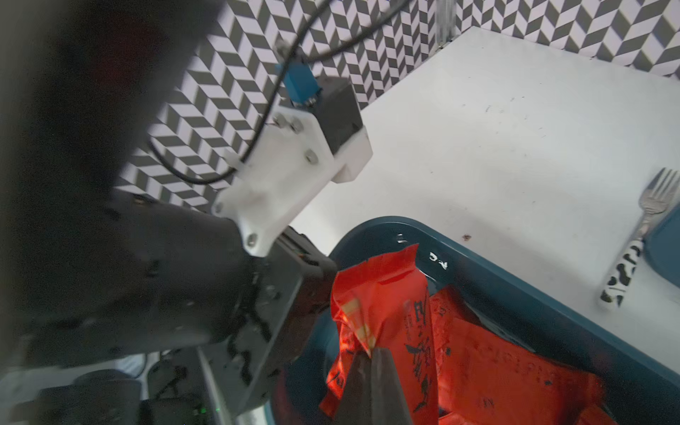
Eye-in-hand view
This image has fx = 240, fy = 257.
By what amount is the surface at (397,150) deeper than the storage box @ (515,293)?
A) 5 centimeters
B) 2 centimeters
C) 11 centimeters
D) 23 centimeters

D)

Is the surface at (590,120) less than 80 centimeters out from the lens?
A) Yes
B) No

A)

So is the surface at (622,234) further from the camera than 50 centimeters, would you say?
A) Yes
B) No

B)

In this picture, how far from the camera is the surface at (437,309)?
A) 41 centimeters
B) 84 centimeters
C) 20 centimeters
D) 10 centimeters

C)

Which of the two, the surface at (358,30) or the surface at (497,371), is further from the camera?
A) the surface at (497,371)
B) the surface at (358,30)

B)

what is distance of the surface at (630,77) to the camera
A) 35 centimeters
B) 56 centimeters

A)

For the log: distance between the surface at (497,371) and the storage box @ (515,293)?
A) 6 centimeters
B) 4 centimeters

A)

